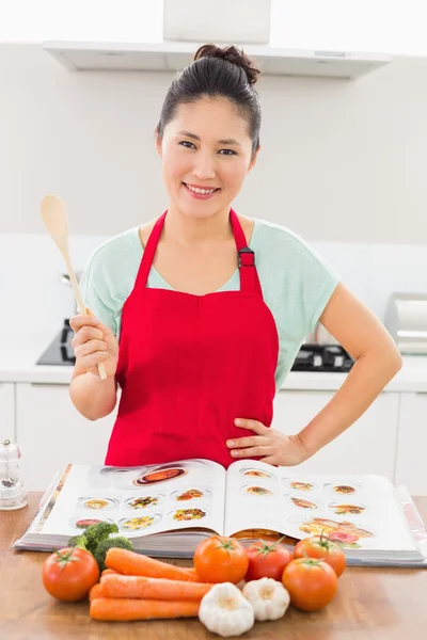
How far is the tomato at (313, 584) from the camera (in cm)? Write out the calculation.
Edges: (281, 581), (338, 581)
Physical span: about 7.2 cm
Span in pixels = 338 - 281 = 57 px
Focal length: about 780 px
Distance = focal length * physical span / span in pixels = 780 * 7.2 / 57 = 98.5 cm
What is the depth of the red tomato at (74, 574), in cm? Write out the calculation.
Edges: (41, 574), (99, 574)
Physical span: about 7.3 cm
Span in pixels = 99 - 41 = 58 px
Distance = focal length * physical span / span in pixels = 780 * 7.3 / 58 = 98.2 cm
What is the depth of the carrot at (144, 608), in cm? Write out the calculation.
Edges: (89, 609), (198, 614)
Physical span: about 13.6 cm
Span in pixels = sqrt((198 - 89)^2 + (614 - 609)^2) = 109 px
Distance = focal length * physical span / span in pixels = 780 * 13.6 / 109 = 97.3 cm
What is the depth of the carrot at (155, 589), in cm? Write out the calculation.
Edges: (98, 585), (208, 591)
Physical span: about 13.9 cm
Span in pixels = sqrt((208 - 98)^2 + (591 - 585)^2) = 110 px
Distance = focal length * physical span / span in pixels = 780 * 13.9 / 110 = 98.6 cm
